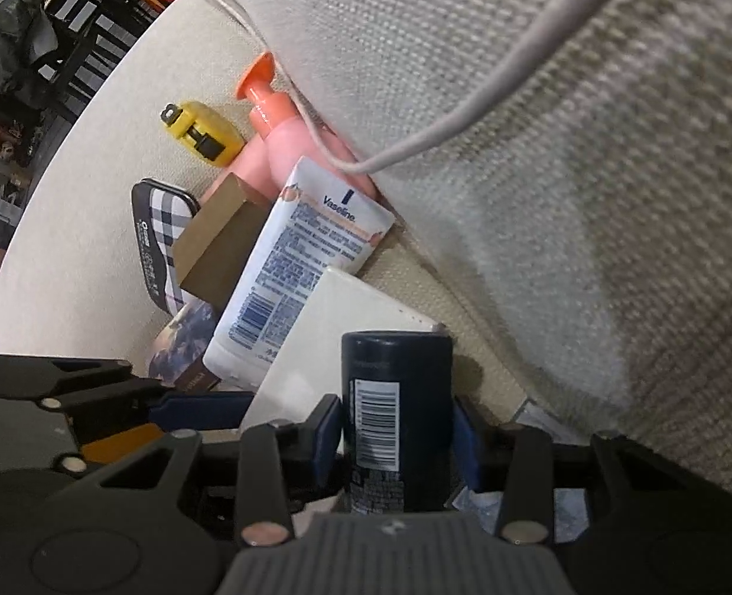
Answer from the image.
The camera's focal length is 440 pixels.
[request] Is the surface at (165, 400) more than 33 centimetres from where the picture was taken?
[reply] No
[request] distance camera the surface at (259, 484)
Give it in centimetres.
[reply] Roughly 7.2 centimetres
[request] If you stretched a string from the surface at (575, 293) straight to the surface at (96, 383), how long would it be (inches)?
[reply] Roughly 7.4 inches
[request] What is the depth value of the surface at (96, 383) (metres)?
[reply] Roughly 0.168 metres
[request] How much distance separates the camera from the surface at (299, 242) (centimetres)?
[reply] Roughly 21.3 centimetres
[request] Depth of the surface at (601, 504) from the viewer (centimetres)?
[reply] Roughly 6.5 centimetres
